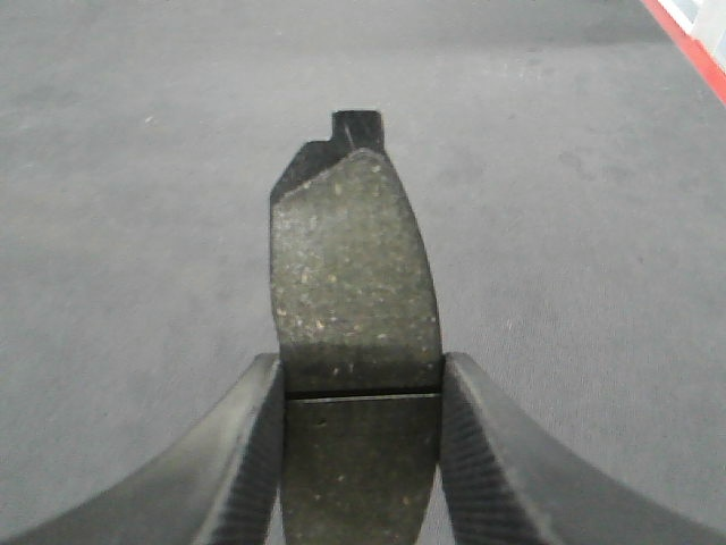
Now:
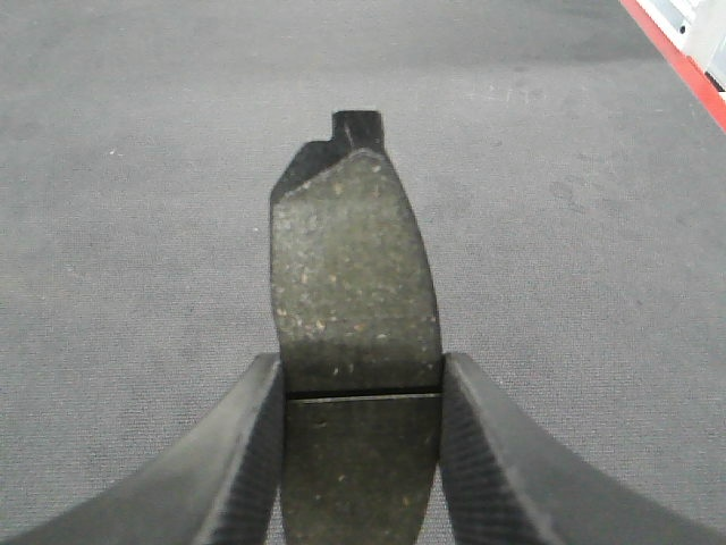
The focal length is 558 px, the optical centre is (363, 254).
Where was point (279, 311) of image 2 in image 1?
moved
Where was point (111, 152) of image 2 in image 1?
[148, 119]
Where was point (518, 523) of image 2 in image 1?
on the gripper
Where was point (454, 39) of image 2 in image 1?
[470, 21]
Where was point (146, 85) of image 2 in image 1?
[178, 60]
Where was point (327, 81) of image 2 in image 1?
[348, 58]
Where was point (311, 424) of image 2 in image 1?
moved
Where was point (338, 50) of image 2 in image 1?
[359, 30]
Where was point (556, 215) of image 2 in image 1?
[565, 181]
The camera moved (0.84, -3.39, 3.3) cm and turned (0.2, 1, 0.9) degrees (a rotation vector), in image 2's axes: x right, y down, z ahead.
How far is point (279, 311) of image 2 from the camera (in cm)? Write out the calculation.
Same point in image 1: it moved, so can't triangulate
Depth: about 11.4 cm
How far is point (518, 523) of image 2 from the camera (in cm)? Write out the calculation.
Same point in image 1: it moves with the camera, so can't triangulate
Depth: about 6.7 cm
